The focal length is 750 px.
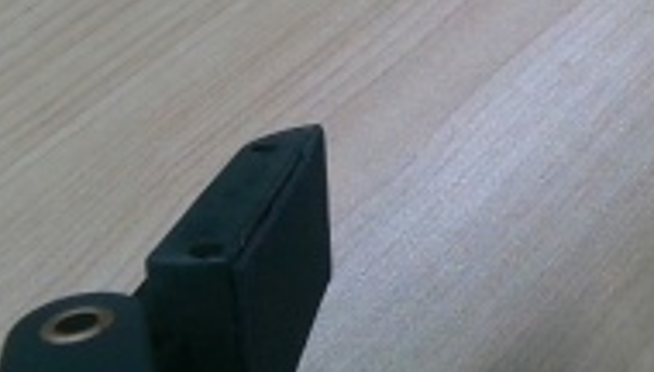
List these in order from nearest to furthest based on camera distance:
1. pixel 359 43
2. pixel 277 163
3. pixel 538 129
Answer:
pixel 277 163, pixel 538 129, pixel 359 43

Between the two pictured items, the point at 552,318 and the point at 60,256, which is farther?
the point at 60,256

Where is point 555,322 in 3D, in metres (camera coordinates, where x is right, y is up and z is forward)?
(0.042, -0.025, 0.134)

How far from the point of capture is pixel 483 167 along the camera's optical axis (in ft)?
0.50

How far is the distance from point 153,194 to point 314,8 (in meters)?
0.06

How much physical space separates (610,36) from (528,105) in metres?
0.03

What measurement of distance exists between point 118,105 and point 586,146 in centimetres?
10.6

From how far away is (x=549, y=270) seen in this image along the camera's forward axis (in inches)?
5.46

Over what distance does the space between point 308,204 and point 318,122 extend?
0.243ft

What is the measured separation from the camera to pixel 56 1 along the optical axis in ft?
0.67

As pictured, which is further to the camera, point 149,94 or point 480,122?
point 149,94

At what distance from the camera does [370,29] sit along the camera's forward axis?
17.8 centimetres

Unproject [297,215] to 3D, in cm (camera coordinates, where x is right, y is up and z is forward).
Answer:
(-0.3, -0.3, 9.1)

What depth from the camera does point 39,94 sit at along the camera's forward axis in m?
0.19

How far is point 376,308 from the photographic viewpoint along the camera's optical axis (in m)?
0.14

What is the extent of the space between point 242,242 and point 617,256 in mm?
89

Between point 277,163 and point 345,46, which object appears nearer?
point 277,163

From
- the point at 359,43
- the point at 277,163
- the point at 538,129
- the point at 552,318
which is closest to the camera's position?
the point at 277,163

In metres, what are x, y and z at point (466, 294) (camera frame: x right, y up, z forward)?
(0.026, -0.020, 0.140)

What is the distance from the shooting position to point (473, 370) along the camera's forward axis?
133 millimetres

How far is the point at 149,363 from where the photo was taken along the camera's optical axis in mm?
67

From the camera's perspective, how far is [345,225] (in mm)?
153

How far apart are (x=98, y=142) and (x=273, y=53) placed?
0.04 metres
